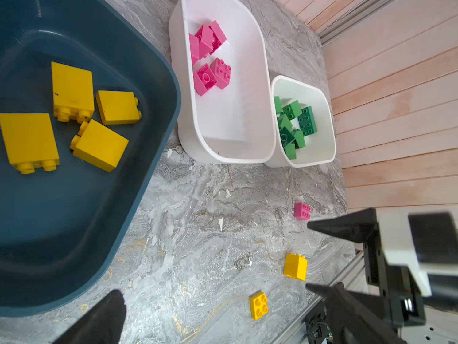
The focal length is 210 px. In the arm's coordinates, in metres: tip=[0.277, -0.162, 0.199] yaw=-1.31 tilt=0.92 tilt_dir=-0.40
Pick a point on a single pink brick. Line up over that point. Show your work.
Single pink brick: at (301, 211)
Going straight down, the gripper lands at: (118, 258)
Offset right in the image ≈ 0.367 m
Offset up in the image ≈ 0.067 m
Image right, in the arm's axes = (cos(yaw), sin(yaw)) = (cos(-1.31), sin(-1.31)) = (0.258, -0.966)
Image up, in the arm's axes = (-sin(yaw), cos(yaw)) = (0.966, 0.258)
Move = offset right × image right + offset up × image up = 0.367 × (0.258, -0.966) + 0.067 × (0.966, 0.258) = (0.159, -0.337) m
Target = tip + move = (0.277, -0.162) + (0.159, -0.337) = (0.436, -0.499) m
Length of the move = √(0.159² + (-0.337)²) = 0.373 m
Lined up before the move (within 0.02 m)? 0.373 ≥ 0.02, so no
